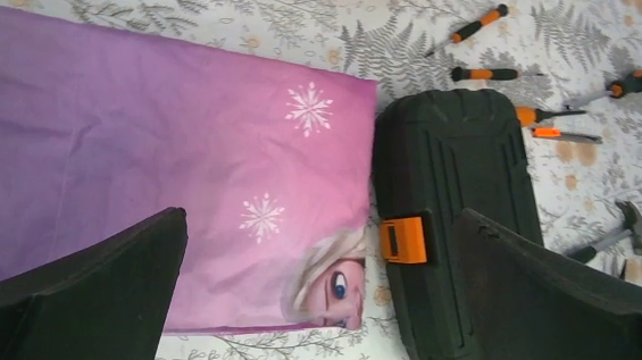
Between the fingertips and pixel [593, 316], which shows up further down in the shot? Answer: In the shot, pixel [593, 316] appears further down.
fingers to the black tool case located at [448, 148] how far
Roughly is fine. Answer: About 246 millimetres.
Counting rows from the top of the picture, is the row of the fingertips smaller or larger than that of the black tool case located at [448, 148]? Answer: The row number is larger for the fingertips.
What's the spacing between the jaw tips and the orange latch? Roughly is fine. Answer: It measures 226 millimetres.
